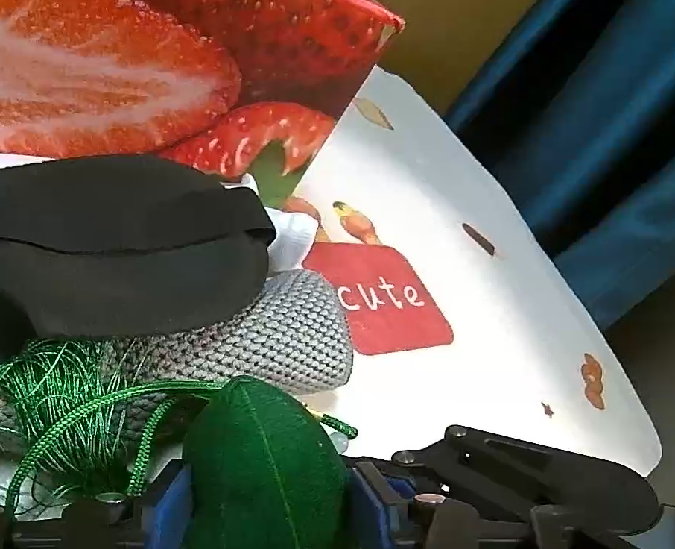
Q: Where in the image do you see a grey knitted cloth, and how far from the camera (in millimeters)?
A: column 279, row 330, 194 mm
Q: Locate the black eye mask and estimate the distance from the camera (millimeters).
A: column 18, row 263, 145 mm
Q: What's the camera depth reading for the red strawberry box seen at column 41, row 39 (millimeters)? Digits only.
A: 164
Q: How much distance separates the camera from the surface at column 378, row 265 (millimeters)? Digits only.
A: 342
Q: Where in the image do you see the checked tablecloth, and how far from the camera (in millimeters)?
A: not visible
Q: Would the green tassel seen at column 41, row 405 be more than 300 mm from the camera in this shot?
A: no
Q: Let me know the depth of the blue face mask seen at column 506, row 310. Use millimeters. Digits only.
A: not in frame
